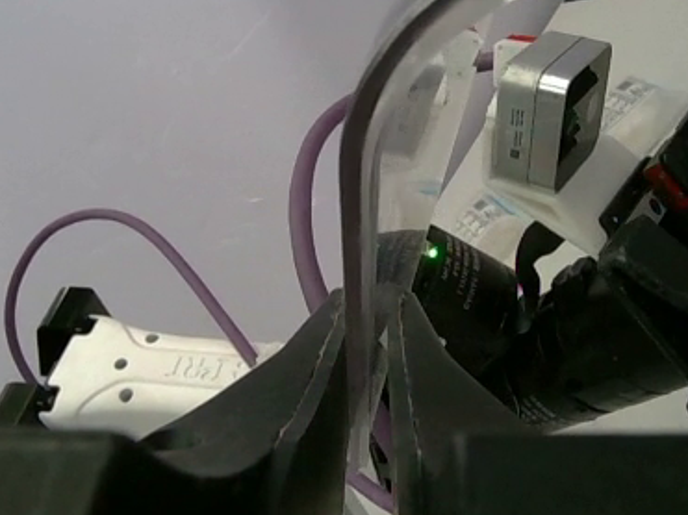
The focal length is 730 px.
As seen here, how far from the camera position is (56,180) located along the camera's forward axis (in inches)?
33.25

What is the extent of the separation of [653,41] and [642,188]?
58.1cm

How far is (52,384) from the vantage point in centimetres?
40.2

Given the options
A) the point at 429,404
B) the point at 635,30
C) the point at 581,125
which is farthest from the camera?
the point at 635,30

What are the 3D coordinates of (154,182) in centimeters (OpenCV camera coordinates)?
(-22.3, -9.0, 88.0)

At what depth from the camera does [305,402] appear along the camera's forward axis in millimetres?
95

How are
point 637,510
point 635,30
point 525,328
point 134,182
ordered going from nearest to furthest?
point 637,510 < point 525,328 < point 635,30 < point 134,182

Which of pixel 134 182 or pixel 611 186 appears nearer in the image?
pixel 611 186

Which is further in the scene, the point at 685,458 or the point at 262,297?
the point at 262,297

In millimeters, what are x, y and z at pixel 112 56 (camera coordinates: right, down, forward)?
(-261, -228, 833)

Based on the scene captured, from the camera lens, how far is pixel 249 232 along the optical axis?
3.054 ft

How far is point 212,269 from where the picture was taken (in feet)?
3.04

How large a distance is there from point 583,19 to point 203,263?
57.5 centimetres

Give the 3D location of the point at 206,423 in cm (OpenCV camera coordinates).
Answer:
(-1.5, 1.8, 8.3)

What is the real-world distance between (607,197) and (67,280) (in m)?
0.75

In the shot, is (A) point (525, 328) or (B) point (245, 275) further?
(B) point (245, 275)

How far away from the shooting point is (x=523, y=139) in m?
0.23

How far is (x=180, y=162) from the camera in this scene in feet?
2.90

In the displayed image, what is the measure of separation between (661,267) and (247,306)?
2.589 feet

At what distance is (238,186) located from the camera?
913mm

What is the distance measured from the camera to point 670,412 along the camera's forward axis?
1.640 feet

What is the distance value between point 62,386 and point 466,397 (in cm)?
35.4

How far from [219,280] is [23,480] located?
90.5 centimetres
